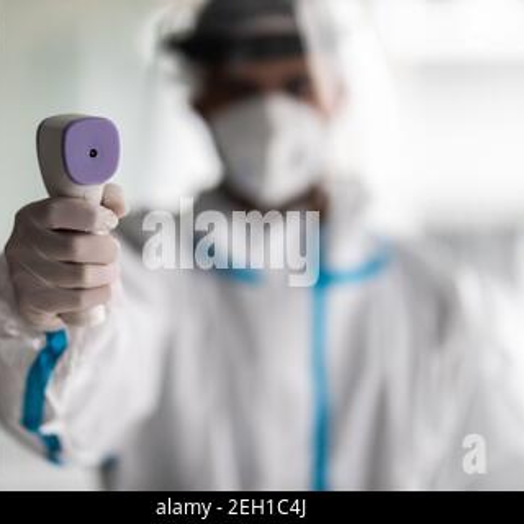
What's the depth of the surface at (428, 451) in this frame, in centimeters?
Around 135.4 cm.
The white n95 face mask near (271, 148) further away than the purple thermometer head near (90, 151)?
Yep
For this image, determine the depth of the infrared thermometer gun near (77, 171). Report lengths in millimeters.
Its depth is about 901 mm.
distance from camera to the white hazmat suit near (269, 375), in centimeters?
Maybe 141.8 cm.
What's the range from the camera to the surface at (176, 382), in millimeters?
Close to 1424 mm.
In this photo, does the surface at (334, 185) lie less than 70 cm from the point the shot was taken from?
Nope
